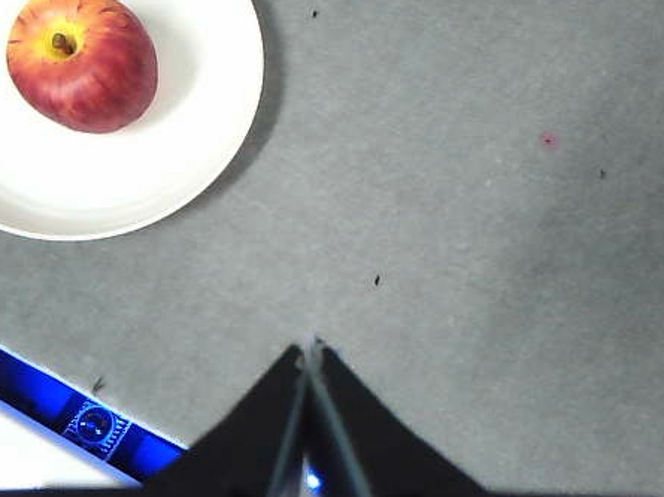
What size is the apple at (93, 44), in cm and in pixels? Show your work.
Physical size ≈ 6.6 cm
Opposite edges: (47, 115), (121, 3)
Size in the image = √((121 − 47)² + (115 − 3)²) = 134 px
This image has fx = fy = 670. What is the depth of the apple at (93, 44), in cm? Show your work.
Distance from the camera = focal length × physical size / size in the image = 670 × 6.6 / 134 = 33.0 cm
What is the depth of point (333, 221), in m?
0.385
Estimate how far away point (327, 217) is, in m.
0.385
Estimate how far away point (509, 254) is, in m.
0.386
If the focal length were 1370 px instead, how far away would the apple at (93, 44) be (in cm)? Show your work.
Distance from the camera = focal length × physical size / size in the image = 1370 × 6.6 / 134 = 67.5 cm
